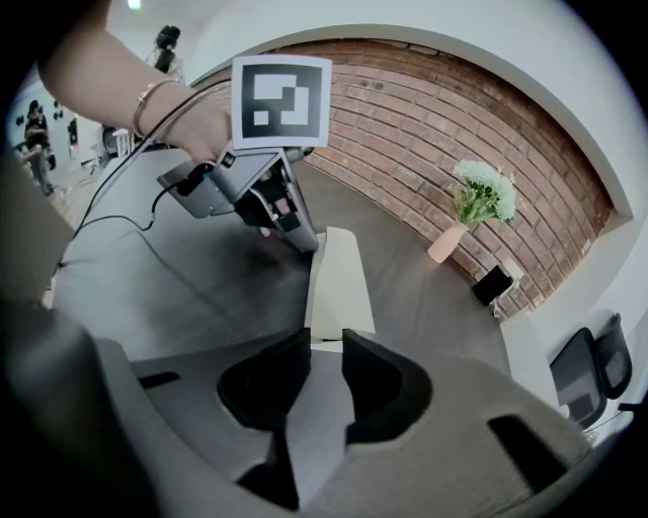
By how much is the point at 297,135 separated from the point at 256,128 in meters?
0.032

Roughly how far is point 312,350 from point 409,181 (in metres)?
0.606

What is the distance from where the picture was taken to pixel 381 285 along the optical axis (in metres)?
0.219

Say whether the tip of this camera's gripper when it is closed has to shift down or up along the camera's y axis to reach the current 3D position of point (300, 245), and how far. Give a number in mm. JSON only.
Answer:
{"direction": "up", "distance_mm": 63}

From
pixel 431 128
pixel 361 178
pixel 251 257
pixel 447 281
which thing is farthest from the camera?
pixel 361 178

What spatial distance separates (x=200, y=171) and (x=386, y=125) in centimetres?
63.9

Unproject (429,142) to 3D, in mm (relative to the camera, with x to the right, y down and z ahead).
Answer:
(366, -390, 399)

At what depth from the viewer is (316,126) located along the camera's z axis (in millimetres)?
101

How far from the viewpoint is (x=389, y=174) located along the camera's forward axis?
1.720 ft

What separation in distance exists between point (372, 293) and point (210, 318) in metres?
0.186

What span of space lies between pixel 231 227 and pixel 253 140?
133 millimetres

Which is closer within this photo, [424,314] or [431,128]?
[424,314]

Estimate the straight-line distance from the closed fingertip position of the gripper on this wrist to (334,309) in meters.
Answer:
0.027

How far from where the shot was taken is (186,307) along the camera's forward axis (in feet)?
0.334

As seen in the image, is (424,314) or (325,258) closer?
(325,258)

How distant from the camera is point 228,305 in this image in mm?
121

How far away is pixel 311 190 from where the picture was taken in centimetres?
41.6

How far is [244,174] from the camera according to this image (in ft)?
0.362

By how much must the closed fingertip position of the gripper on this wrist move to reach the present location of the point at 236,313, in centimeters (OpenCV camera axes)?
(-7.0, -0.1, 1.2)

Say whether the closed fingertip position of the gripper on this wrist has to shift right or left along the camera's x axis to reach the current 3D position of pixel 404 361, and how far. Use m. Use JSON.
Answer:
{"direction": "right", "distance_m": 0.037}

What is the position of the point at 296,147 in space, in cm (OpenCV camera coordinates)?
(-2.5, -9.4, 11.7)

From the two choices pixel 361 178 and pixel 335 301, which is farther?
pixel 361 178

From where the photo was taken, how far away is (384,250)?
307mm

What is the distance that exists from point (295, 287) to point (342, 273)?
2.11 inches

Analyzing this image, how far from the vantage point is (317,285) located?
142mm

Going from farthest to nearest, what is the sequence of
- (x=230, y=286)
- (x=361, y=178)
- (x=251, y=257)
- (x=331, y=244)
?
(x=361, y=178), (x=331, y=244), (x=251, y=257), (x=230, y=286)

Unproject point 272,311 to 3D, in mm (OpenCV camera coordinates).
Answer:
(-48, 53, 134)
